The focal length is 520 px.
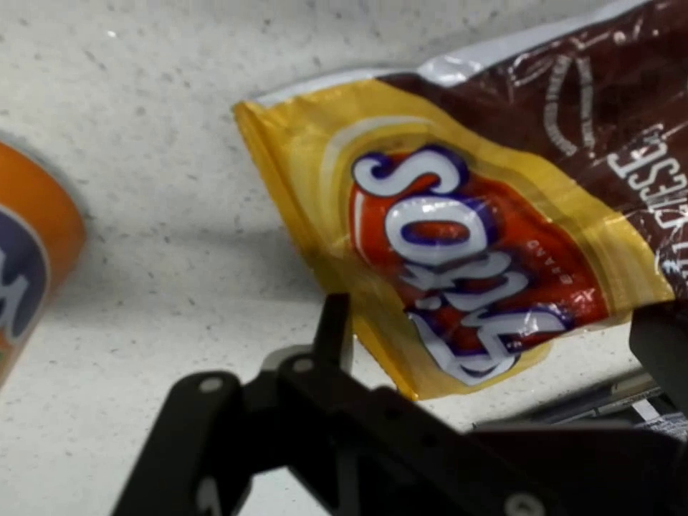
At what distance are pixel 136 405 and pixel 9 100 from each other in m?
0.16

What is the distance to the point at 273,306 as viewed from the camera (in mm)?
191

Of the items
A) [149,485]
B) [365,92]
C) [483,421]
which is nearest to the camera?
[149,485]

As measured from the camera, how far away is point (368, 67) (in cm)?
12.3

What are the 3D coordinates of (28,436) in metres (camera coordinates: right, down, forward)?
(-0.156, 0.089, 0.278)

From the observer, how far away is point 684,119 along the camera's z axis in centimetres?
10.7

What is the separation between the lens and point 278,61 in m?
0.12

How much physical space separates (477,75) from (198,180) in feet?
0.27

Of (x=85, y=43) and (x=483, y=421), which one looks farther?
(x=483, y=421)

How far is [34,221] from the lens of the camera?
14.0 cm

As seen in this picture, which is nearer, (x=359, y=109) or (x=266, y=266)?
(x=359, y=109)

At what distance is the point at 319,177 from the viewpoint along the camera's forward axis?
0.433 ft

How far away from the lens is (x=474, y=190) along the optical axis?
0.12 metres

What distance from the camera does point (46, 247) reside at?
0.14m

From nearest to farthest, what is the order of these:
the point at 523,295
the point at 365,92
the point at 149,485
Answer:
1. the point at 149,485
2. the point at 365,92
3. the point at 523,295

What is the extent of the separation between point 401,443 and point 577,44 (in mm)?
83

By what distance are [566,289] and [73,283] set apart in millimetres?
160

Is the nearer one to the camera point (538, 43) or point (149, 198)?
point (538, 43)

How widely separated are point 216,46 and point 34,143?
6.0 centimetres

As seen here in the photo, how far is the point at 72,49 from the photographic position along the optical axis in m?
0.13

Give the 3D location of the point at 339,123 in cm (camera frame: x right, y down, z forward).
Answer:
(-0.1, -3.1, 12.3)

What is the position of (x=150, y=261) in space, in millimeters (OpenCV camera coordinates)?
(-63, 1, 178)

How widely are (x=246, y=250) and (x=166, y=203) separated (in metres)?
0.03
